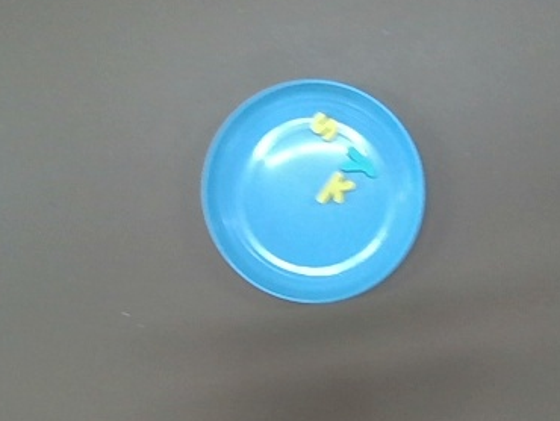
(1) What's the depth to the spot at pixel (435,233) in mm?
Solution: approximately 535 mm
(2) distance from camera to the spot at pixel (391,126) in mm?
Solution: approximately 518 mm
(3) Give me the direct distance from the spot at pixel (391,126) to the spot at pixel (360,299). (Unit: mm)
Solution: approximately 161 mm
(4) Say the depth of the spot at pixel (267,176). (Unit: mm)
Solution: approximately 545 mm
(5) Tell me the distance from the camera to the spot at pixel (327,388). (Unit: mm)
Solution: approximately 554 mm
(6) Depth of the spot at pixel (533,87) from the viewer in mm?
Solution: approximately 520 mm
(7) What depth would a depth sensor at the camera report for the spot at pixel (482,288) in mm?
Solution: approximately 532 mm
